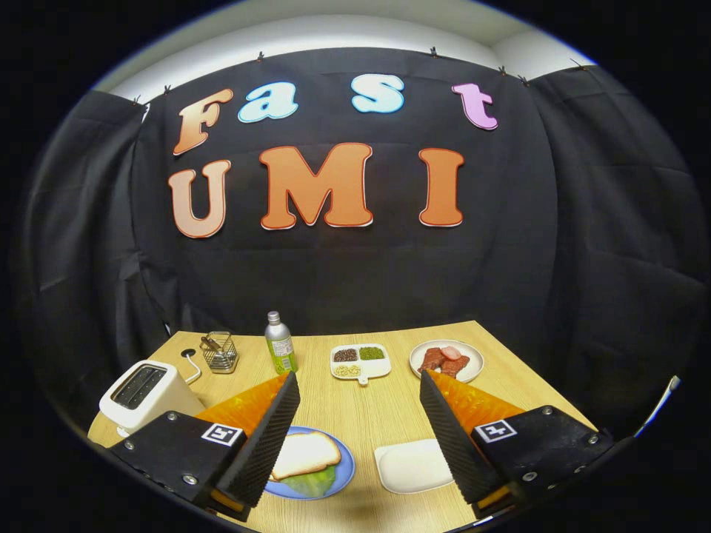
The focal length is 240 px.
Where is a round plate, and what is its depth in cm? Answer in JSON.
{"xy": [446, 360], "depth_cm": 57.8}
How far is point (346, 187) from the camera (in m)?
0.706
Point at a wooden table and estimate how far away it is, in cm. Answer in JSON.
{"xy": [361, 414], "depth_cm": 43.6}
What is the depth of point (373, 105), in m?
0.618
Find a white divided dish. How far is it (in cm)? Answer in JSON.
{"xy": [361, 363], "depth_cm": 60.7}
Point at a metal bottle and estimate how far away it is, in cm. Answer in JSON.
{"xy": [280, 344], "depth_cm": 53.2}
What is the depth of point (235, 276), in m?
0.822
